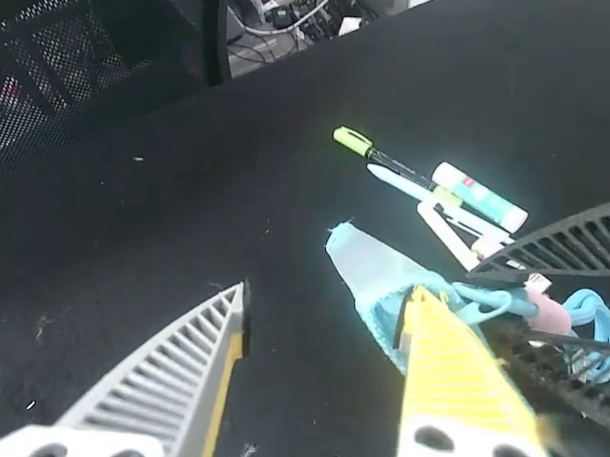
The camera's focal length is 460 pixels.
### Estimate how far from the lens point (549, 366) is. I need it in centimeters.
14.6 centimeters

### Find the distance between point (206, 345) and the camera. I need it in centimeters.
10.3 centimeters

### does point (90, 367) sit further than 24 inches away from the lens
No

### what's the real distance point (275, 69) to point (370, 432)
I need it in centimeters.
41.4 centimeters

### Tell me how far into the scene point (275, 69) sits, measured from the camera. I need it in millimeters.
552 millimeters

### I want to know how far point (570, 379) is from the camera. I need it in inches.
5.5 inches

